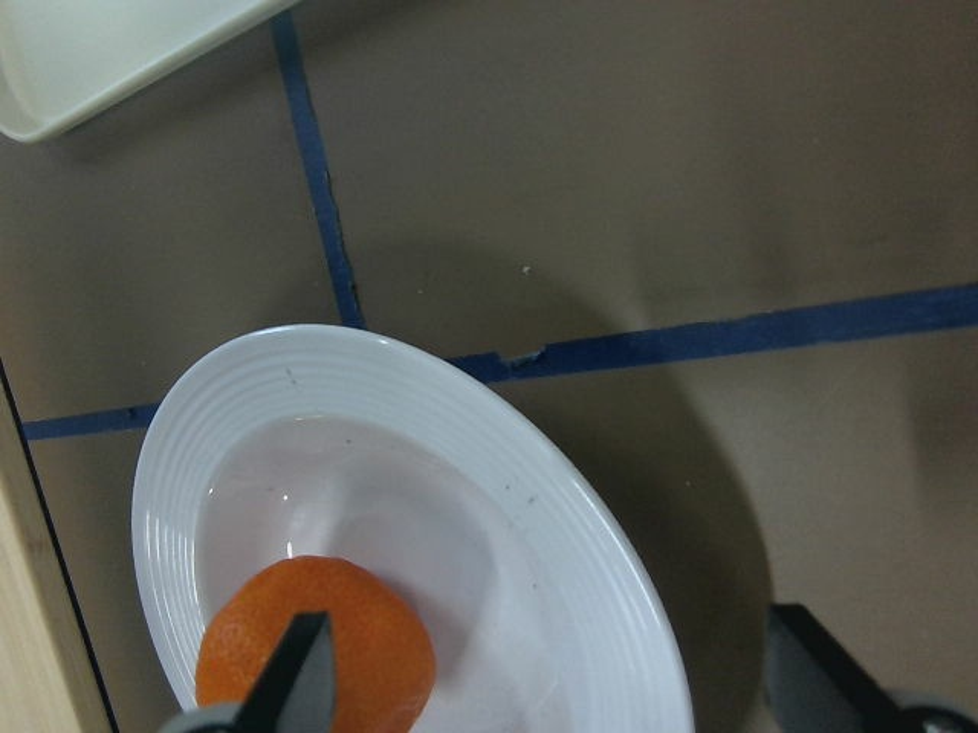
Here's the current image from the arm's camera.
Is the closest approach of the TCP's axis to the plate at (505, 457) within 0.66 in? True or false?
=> False
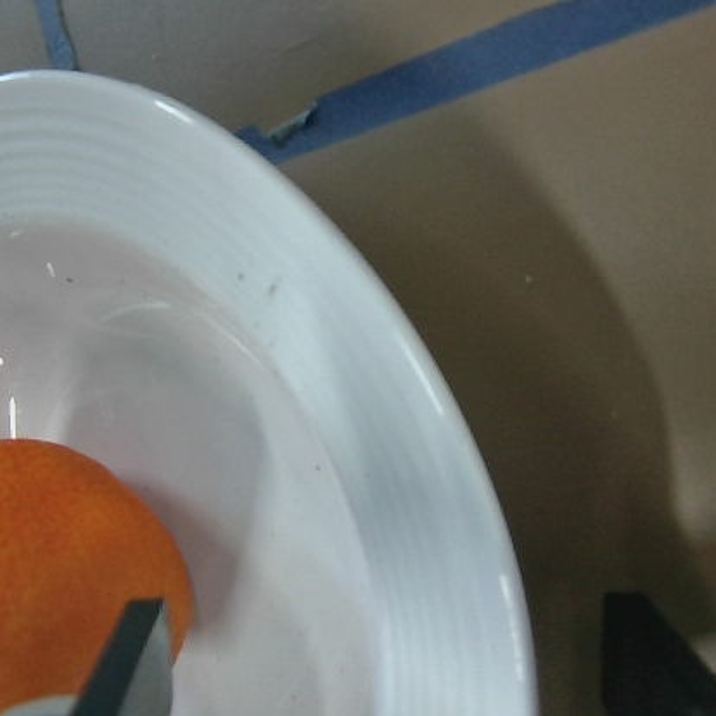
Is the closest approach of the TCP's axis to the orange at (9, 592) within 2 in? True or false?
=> False
